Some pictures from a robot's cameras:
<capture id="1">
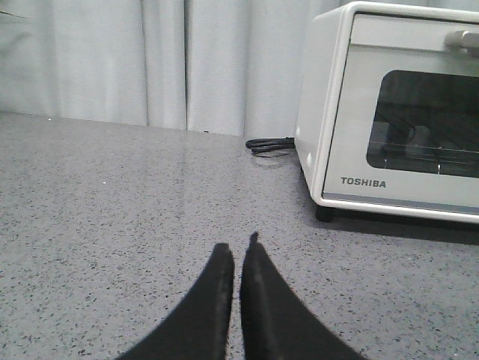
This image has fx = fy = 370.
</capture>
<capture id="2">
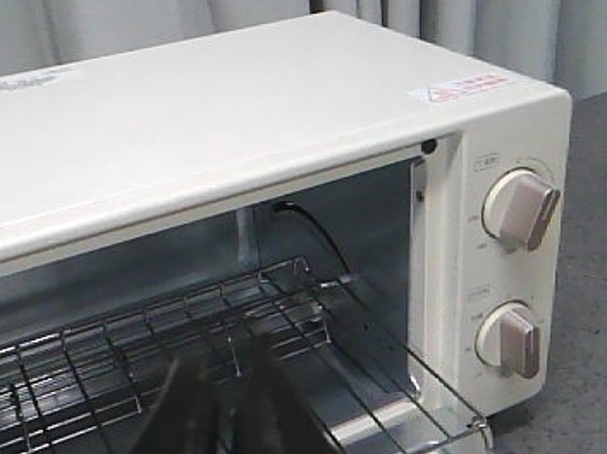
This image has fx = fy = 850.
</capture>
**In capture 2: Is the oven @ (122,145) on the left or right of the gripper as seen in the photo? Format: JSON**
{"value": "left"}

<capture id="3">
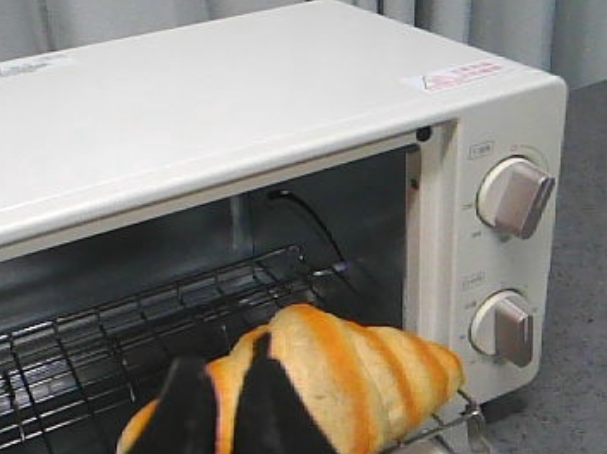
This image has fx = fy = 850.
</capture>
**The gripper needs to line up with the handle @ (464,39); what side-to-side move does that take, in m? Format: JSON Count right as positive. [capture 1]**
{"right_m": 0.175}

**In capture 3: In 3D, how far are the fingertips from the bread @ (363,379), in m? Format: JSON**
{"value_m": 0.235}

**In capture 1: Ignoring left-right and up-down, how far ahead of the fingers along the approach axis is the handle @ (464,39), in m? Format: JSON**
{"value_m": 0.200}

